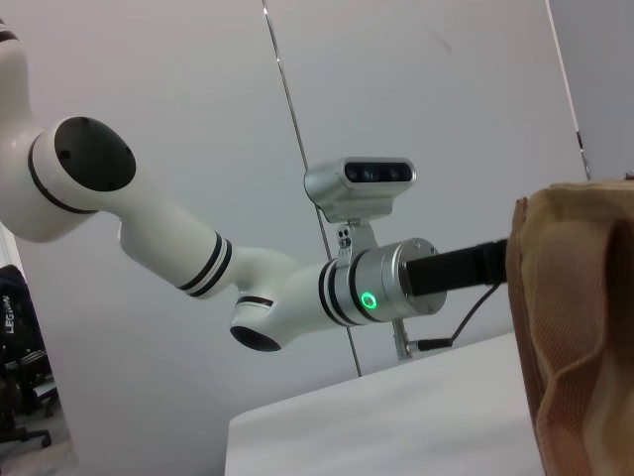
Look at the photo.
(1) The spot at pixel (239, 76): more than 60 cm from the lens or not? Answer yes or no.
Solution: Yes.
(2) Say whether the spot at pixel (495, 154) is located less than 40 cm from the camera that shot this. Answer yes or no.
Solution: No.
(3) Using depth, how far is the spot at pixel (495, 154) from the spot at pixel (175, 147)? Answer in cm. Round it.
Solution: As the crow flies, the spot at pixel (495, 154) to the spot at pixel (175, 147) is 47 cm.
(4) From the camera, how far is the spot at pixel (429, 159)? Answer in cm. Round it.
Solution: The spot at pixel (429, 159) has a depth from the camera of 89 cm.
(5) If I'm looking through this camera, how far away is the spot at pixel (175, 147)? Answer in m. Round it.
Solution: From where the picture was taken, the spot at pixel (175, 147) is about 0.84 m away.
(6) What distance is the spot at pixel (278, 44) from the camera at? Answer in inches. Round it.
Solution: Looking through the camera, the spot at pixel (278, 44) is about 34 in away.
